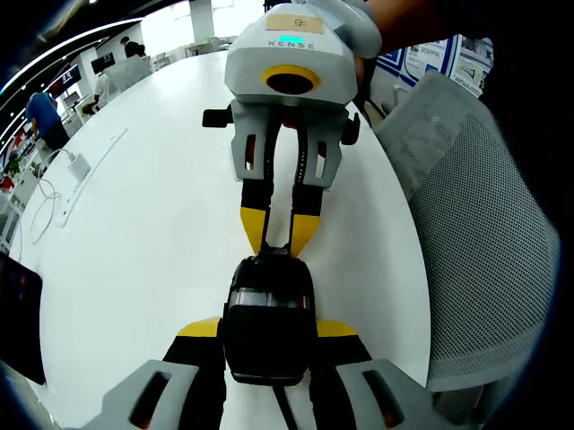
Prompt: From where this photo was taken, how far away is point column 373, row 178?
[A] 48.4 cm
[B] 23.7 cm
Response: B

Prompt: Going by depth from the camera, is point column 137, row 95 the nearer one relative to point column 394, row 129?
[A] No
[B] Yes
Response: A

Prompt: Is the distance from the camera to point column 206, row 229 smaller than the distance from the camera to point column 415, row 129?
[A] Yes
[B] No
Response: A

Prompt: please estimate depth for point column 280, row 167
[A] 6.4 cm
[B] 24.0 cm
[C] 46.5 cm
[D] 12.4 cm
Response: B

Prompt: Does point column 401, row 216 sit beyond the 9.5 cm mark from the camera?
[A] No
[B] Yes
Response: B

